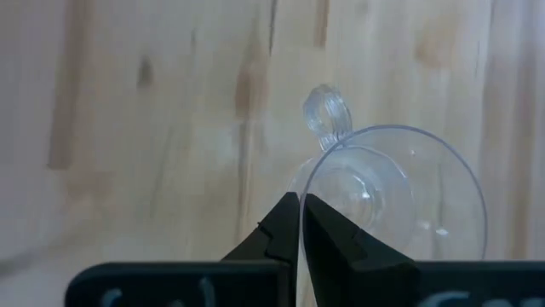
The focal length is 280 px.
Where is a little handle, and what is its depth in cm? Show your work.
Pixel: (325, 115)
Endpoints: (308, 126), (345, 103)
Span in the image = √((345 − 308)² + (126 − 103)²) = 44 px
True span ≈ 3.7 cm
Distance from the camera = focal length × true span / span in the image = 280 × 3.7 / 44 = 23.5 cm
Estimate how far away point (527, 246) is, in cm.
29.5
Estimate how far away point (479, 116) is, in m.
0.275
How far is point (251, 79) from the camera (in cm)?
20.7
